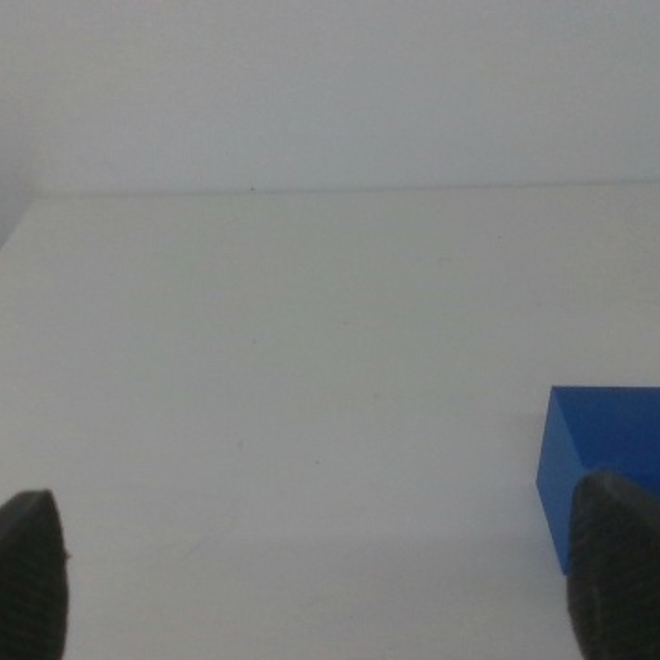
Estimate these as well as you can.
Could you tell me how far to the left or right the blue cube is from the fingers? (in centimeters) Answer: right: 11.7
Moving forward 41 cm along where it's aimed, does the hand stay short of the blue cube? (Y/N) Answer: N.
